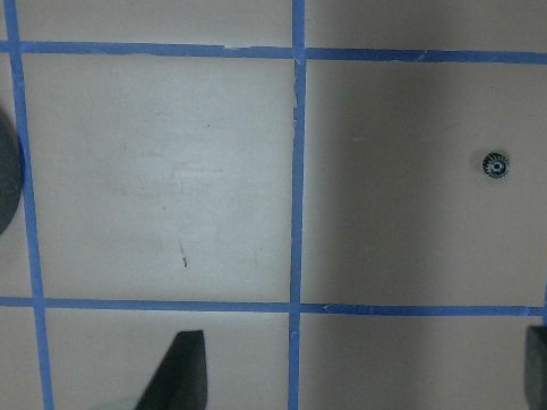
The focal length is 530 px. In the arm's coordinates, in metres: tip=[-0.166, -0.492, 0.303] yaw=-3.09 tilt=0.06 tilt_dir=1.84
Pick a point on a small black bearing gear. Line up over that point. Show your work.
Small black bearing gear: pixel (495, 164)
Where the gripper would land: (333, 156)
Offset right in the picture ~ 0.143 m
Offset up in the picture ~ -0.011 m
Picture right, in the arm's axes = (cos(yaw), sin(yaw)) = (cos(-3.09), sin(-3.09)) = (-0.999, -0.052)
Picture up, in the arm's axes = (-sin(yaw), cos(yaw)) = (0.052, -0.999)
Move = offset right * picture right + offset up * picture up = 0.143 * (-0.999, -0.052) + (-0.011) * (0.052, -0.999) = (-0.143, 0.004) m
Goal = tip + move = (-0.166, -0.492) + (-0.143, 0.004) = (-0.309, -0.488) m
Distance to move = sqrt((-0.143)**2 + 0.004**2) = 0.143 m
Lined up already (within 0.02 m)? 0.143 >= 0.02, so no
